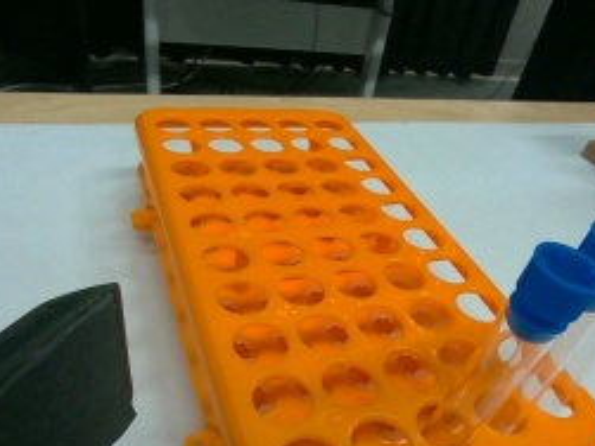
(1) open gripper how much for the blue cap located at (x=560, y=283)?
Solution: 1.5 cm
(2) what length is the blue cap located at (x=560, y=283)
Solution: 2.3 cm
